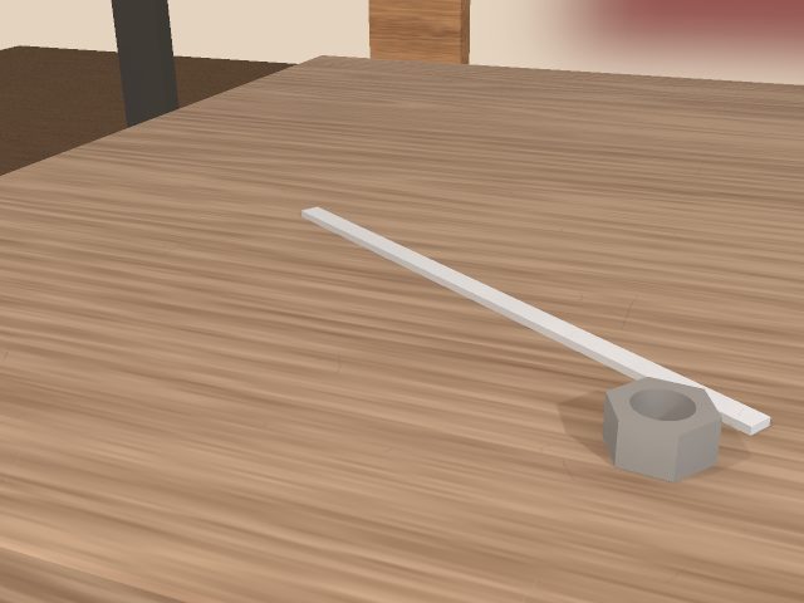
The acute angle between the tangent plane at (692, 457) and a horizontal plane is 90°.
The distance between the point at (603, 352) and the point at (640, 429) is 3.0 inches.
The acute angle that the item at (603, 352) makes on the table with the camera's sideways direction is 53°.
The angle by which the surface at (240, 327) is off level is 0°.
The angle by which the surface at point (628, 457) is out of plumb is 0°.
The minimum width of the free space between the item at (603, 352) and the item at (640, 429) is 0.5 inches.
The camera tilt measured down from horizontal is 24°.
